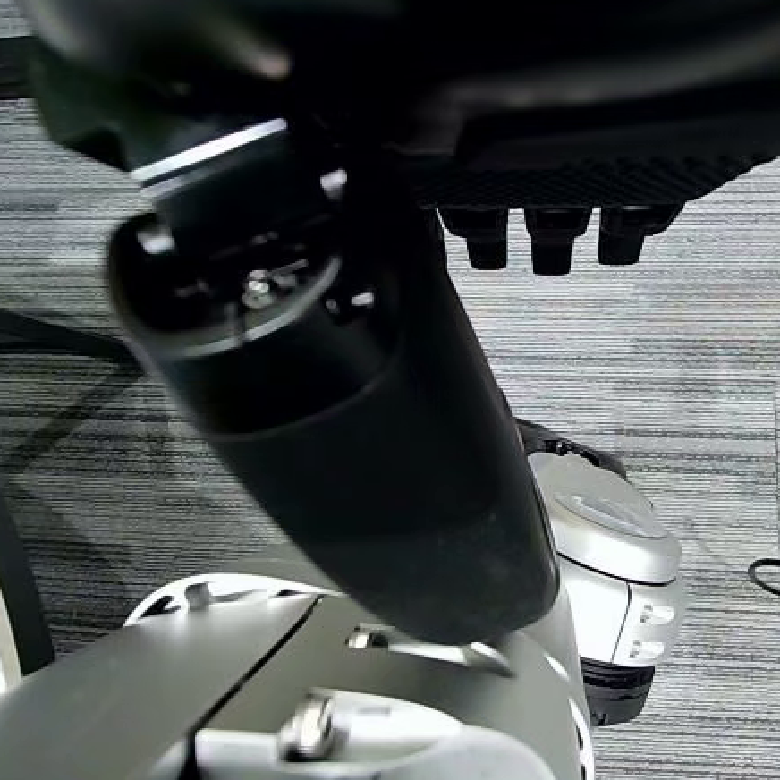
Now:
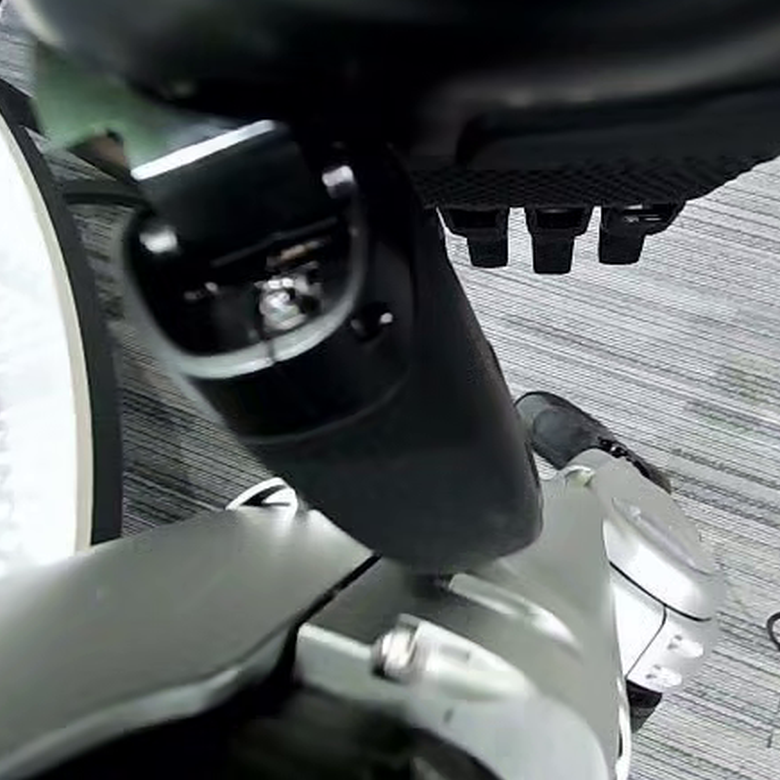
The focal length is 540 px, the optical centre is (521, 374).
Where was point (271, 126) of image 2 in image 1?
on the gripper
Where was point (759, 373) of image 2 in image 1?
[670, 336]
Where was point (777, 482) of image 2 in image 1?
[717, 431]
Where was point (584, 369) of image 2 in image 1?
[511, 381]
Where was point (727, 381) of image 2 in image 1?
[645, 352]
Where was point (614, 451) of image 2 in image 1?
[560, 449]
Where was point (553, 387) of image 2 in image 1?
hidden
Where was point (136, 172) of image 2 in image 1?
on the gripper
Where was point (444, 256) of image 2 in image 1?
on the gripper
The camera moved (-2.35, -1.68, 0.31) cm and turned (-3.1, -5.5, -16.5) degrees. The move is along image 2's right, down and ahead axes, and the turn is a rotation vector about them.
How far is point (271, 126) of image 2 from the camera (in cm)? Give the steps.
Same point in image 1: it moves with the camera, so can't triangulate
Depth ≈ 4.8 cm
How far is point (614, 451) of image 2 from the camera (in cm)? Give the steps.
Same point in image 1: (560, 449)
Lens distortion: small
With the camera's turn undone = (560, 449) rotated by (3.1, 5.5, 16.5) degrees = (593, 436)
Parallax in x = 593 − 614 = -21 px
Pixels from centre = 593 − 521 = 72 px
Depth = (focal length × move right − pixels from centre × move ahead) ÷ parallax = (540 × (-2.35) − 72 × 0.31) ÷ (-21) = (-1269 − 22.32) ÷ (-21) = -1291.32 ÷ (-21) = 61.5 cm
